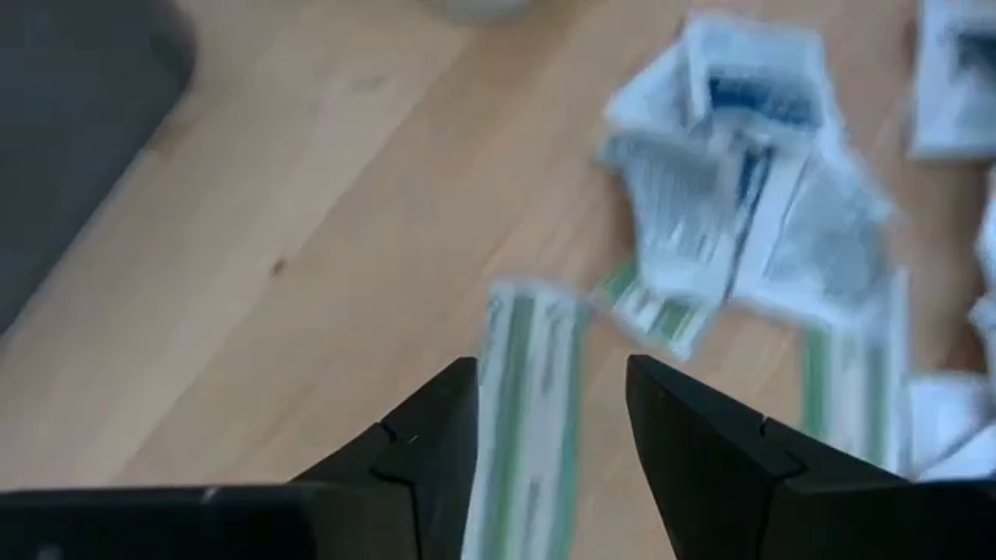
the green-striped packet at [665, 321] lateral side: right
